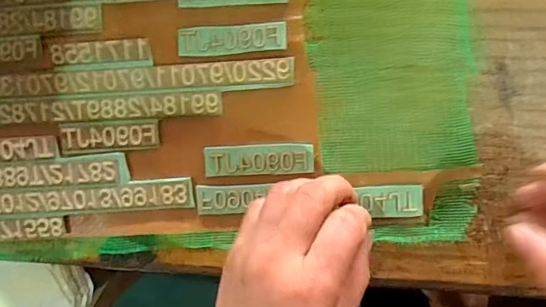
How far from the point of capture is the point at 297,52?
0.295 metres

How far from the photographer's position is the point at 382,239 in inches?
12.02

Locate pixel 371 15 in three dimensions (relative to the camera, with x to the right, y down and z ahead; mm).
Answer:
(62, -87, 289)

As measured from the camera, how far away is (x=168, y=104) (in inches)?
12.08

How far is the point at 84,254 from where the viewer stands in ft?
1.083

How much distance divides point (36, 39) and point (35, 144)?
7.2 cm

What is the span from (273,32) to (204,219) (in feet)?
0.441

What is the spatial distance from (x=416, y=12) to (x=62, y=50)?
0.230 metres

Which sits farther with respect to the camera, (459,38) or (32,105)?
(32,105)

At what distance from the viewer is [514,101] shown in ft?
0.958

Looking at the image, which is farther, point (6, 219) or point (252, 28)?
point (6, 219)

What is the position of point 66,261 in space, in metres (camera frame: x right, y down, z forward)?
(-0.151, 0.079, 0.335)

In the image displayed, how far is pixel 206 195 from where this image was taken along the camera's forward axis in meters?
0.314

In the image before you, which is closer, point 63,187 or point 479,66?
point 479,66

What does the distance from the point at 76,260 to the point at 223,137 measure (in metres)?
0.140

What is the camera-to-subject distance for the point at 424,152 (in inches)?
11.80

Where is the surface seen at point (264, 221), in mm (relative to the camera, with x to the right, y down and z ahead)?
(-4, 37, 248)

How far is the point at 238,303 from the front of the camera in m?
0.237

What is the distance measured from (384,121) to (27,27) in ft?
0.807

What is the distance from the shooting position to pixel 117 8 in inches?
11.79

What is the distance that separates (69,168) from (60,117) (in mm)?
36
